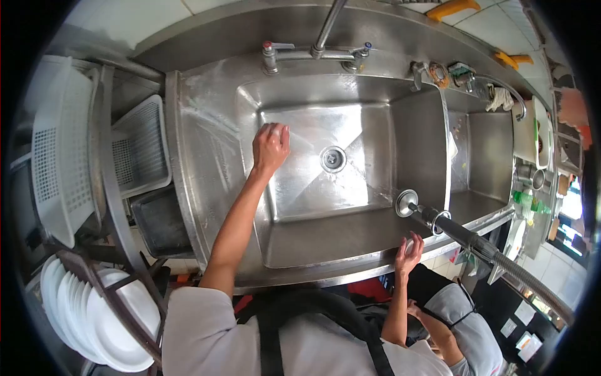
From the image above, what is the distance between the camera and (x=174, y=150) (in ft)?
1.302

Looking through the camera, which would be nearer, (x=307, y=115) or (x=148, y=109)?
(x=148, y=109)

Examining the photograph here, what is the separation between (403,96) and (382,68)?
39.0cm

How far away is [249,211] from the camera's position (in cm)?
40.7

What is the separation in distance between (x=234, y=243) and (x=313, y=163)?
571mm

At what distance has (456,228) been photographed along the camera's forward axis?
235 mm

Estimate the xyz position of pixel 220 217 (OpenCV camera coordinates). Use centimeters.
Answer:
(-22.4, 6.5, 48.0)

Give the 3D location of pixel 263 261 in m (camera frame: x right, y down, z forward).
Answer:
(-0.118, 0.197, 0.528)

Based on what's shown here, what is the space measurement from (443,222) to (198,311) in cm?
40.5

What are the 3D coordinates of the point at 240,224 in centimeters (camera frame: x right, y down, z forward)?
(-13.3, 6.4, 38.2)

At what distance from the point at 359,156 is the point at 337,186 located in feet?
0.568

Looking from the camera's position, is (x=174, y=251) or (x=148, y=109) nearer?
(x=148, y=109)

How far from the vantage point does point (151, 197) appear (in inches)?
24.33

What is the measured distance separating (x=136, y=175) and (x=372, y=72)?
3.033ft

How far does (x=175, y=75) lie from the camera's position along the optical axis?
34.8 cm

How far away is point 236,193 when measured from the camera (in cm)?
47.2

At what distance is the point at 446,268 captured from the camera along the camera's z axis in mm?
1723

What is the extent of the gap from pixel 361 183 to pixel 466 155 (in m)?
0.808

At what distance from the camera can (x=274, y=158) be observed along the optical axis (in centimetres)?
42.8

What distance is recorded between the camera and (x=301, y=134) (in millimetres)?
813
